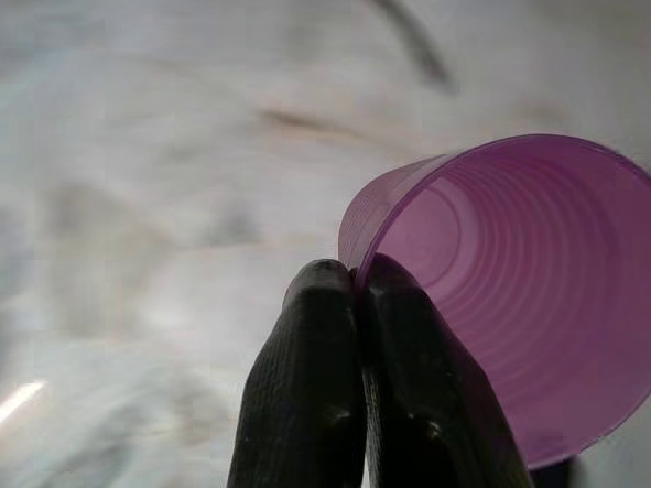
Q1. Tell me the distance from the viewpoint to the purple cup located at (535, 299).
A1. 0.145 m.

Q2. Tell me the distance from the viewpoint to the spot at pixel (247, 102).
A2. 0.862 m.

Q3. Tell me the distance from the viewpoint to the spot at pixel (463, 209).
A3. 0.167 m.

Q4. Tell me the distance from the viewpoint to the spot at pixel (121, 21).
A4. 1.014 m.

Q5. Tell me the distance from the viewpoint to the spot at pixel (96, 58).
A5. 0.990 m.

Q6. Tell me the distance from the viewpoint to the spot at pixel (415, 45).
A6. 0.843 m.

